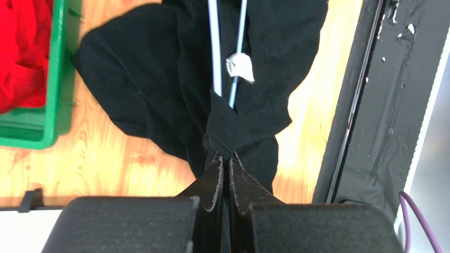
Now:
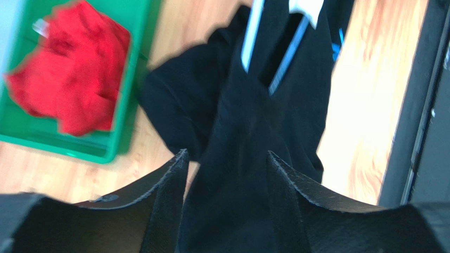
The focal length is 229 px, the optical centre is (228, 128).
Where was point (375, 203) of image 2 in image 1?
[321, 159]
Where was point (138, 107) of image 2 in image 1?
[77, 76]
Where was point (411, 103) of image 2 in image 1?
[351, 70]
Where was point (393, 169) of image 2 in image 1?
[335, 130]
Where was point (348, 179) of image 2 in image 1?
[299, 141]
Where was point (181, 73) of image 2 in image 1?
[131, 39]
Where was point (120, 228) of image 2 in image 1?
on the gripper
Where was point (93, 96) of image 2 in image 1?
[12, 66]
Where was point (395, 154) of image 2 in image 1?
[337, 116]
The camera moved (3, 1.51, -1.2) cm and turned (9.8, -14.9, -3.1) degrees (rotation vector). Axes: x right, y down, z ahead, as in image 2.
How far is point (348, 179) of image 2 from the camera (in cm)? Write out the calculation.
Same point in image 1: (299, 141)
Lens distortion: small
With the camera's turn undone = (299, 141) rotated by (-9.8, 14.9, 3.1) degrees = (373, 192)
Shift in x = 373 - 348 = 25 px
Pixels from centre = 373 - 228 = 145 px
Depth = (focal length * move right - pixels from centre * move ahead) / shift = (229 * 3 - 145 * (-1.2)) / 25 = (687 - (-174)) / 25 = 861 / 25 = 34.4 cm
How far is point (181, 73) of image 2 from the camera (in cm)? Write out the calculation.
Same point in image 1: (131, 39)
Lens distortion: small
With the camera's turn undone = (131, 39) rotated by (-9.8, 14.9, 3.1) degrees = (202, 83)
Shift in x = 202 - 181 = 21 px
Pixels from centre = 202 - 228 = -26 px
Depth = (focal length * move right - pixels from centre * move ahead) / shift = (229 * 3 - (-26) * (-1.2)) / 21 = (687 - 31.2) / 21 = 655.8 / 21 = 31.2 cm
